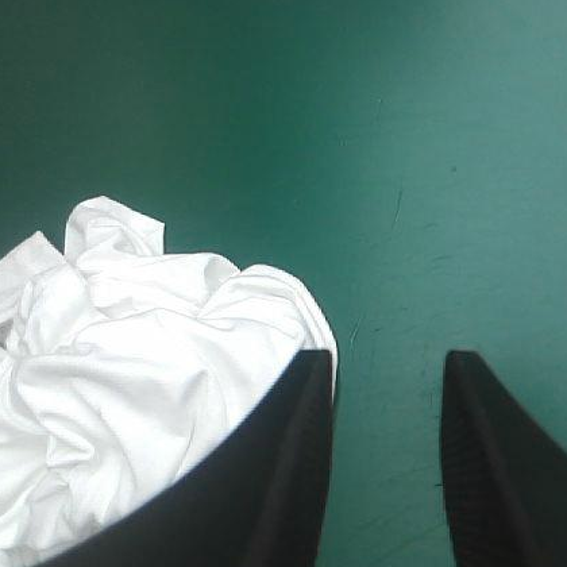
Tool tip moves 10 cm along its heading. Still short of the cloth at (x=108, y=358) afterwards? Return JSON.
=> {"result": true}
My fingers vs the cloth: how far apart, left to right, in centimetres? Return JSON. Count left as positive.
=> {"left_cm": 16}
